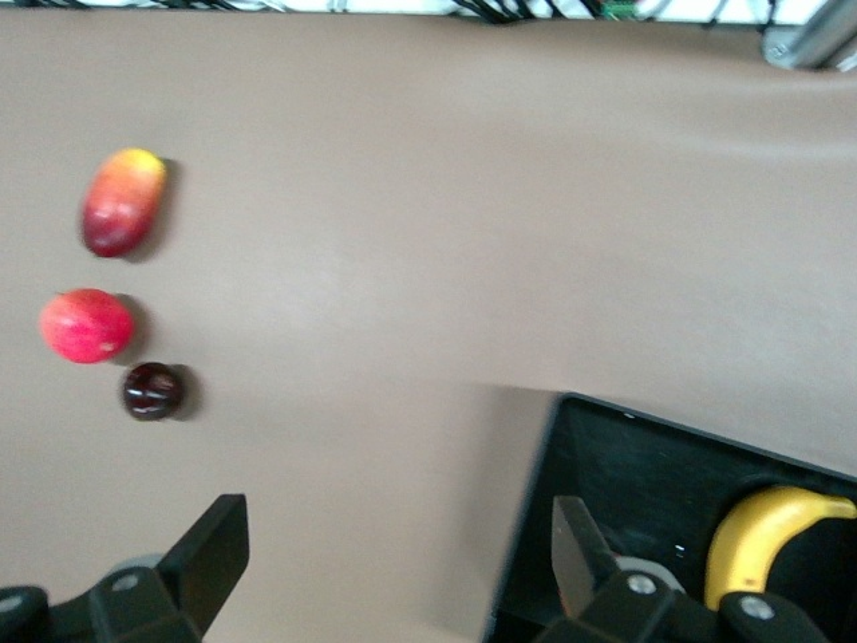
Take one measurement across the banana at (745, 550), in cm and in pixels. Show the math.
True span ≈ 12.2 cm
Opposite edges: (705, 582), (818, 493)
Span in pixels = √((818 − 705)² + (582 − 493)²) = 144 px
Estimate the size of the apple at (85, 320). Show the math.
True span ≈ 7.6 cm
Opposite edges: (75, 289), (98, 360)
Span in pixels = √((98 − 75)² + (360 − 289)²) = 75 px
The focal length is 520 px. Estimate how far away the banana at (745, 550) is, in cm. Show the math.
Distance = focal length × true span / span in pixels = 520 × 12.2 / 144 = 44.1 cm
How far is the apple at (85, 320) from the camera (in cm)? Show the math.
Distance = focal length × true span / span in pixels = 520 × 7.6 / 75 = 52.7 cm
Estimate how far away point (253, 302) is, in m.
0.549
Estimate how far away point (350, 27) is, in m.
0.539
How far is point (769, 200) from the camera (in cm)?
47.1
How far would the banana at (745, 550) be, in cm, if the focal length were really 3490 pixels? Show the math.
Distance = focal length × true span / span in pixels = 3490 × 12.2 / 144 = 295.7 cm
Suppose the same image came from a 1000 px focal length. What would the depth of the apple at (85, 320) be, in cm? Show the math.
Distance = focal length × true span / span in pixels = 1000 × 7.6 / 75 = 101.3 cm
